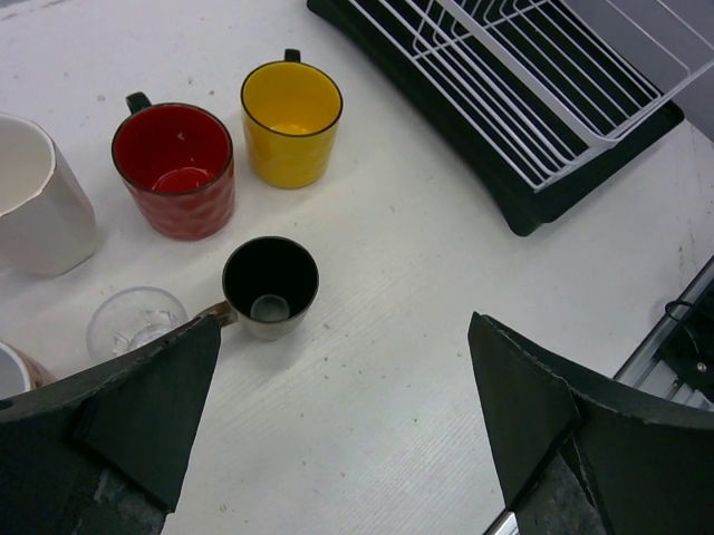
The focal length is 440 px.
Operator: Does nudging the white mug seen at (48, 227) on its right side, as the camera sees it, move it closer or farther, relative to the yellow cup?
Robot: Farther
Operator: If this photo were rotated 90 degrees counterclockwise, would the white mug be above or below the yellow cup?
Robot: Below
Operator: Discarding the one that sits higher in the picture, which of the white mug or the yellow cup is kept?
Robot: The white mug
